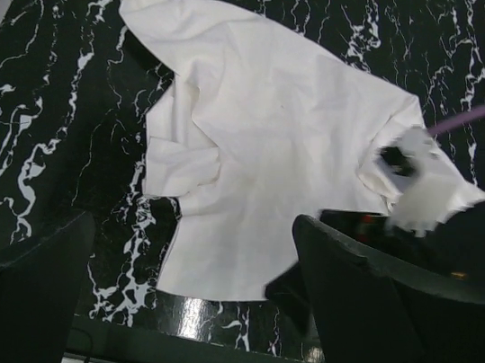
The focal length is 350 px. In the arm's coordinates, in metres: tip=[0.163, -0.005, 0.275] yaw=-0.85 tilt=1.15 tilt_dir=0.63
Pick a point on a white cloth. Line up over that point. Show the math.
White cloth: at (264, 129)
Going straight down, the gripper lands at: (146, 259)
Gap right in the image ≈ 0.150 m
Gap up in the image ≈ 0.177 m
Image right, in the arm's axes = (cos(yaw), sin(yaw)) = (cos(-0.85), sin(-0.85)) = (0.660, -0.751)
Image up, in the arm's axes = (-sin(yaw), cos(yaw)) = (0.751, 0.660)
Move = gap right × image right + gap up × image up = 0.150 × (0.660, -0.751) + 0.177 × (0.751, 0.660) = (0.232, 0.004) m
New position = tip + move = (0.163, -0.005) + (0.232, 0.004) = (0.395, -0.001) m
Length of the move = √(0.232² + 0.004²) = 0.232 m
Lined up to begin with (within 0.02 m)? 0.232 ≥ 0.02, so no
